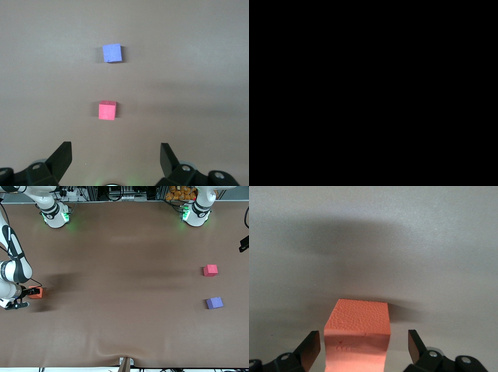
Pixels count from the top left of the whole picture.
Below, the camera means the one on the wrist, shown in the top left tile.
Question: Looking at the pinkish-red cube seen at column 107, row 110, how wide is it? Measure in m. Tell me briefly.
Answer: Best guess: 0.063 meters.

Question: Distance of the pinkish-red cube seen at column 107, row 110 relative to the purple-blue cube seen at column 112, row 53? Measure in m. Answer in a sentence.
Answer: It comes to 0.210 meters.

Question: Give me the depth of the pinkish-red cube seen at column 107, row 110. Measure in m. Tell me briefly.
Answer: Depth: 0.567 meters.

